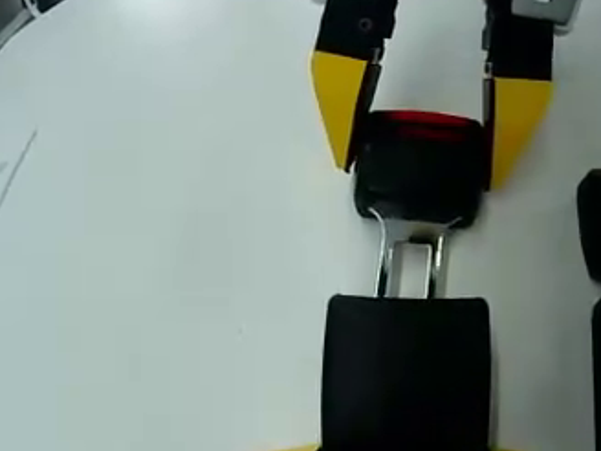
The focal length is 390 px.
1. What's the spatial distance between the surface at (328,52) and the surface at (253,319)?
10.9 centimetres
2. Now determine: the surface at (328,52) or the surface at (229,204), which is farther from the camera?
The surface at (229,204)
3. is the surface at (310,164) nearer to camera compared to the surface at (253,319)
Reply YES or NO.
NO
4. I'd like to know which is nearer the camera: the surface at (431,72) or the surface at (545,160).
The surface at (545,160)
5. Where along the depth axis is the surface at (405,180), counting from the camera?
14.0 centimetres
